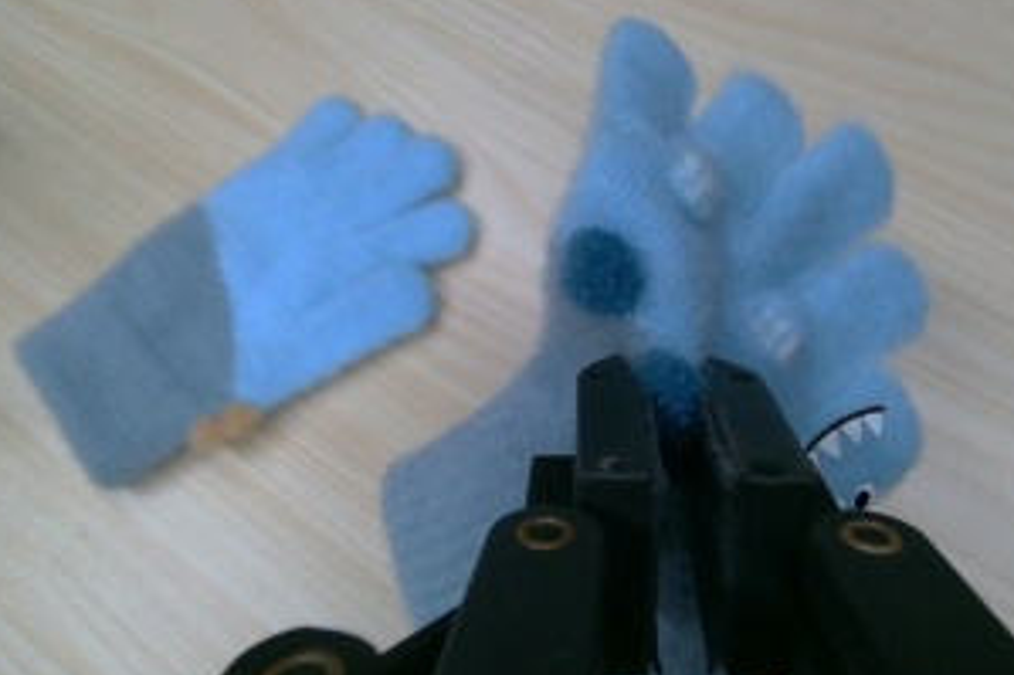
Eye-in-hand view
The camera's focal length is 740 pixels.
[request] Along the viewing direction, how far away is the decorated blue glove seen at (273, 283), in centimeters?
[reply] 21.8cm.
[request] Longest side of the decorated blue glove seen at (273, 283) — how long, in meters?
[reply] 0.136m.
